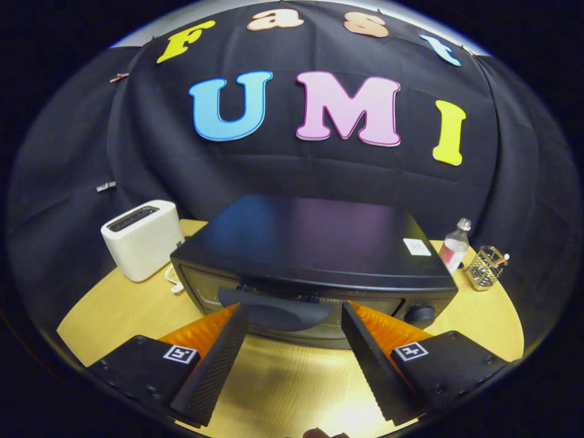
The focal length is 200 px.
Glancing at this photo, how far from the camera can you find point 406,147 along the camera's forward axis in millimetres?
581

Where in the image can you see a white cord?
(178,285)

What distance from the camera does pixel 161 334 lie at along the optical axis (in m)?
0.251

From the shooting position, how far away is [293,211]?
1.023ft

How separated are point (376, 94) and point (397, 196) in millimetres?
439

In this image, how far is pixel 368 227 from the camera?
26.0 centimetres

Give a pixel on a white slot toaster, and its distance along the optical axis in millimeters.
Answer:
[142, 238], 365 millimeters

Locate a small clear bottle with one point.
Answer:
[455,246]

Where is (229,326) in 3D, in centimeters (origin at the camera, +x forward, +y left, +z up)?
(10.2, 3.9, -7.6)

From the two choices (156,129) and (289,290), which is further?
(156,129)

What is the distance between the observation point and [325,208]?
1.052 feet

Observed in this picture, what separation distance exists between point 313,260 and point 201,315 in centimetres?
28.3

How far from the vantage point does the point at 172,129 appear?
0.602 m

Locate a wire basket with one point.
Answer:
[485, 267]

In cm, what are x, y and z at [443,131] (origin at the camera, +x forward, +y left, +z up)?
(52.1, -57.8, 39.7)

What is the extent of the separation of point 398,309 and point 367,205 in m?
0.227

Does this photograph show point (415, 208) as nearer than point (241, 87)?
No

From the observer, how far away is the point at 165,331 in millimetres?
259

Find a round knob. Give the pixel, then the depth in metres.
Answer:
[420,314], 0.149 metres

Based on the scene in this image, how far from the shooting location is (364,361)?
7.8cm

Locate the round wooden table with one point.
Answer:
(111, 317)

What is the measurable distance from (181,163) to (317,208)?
0.621m

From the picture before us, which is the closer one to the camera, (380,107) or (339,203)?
(339,203)
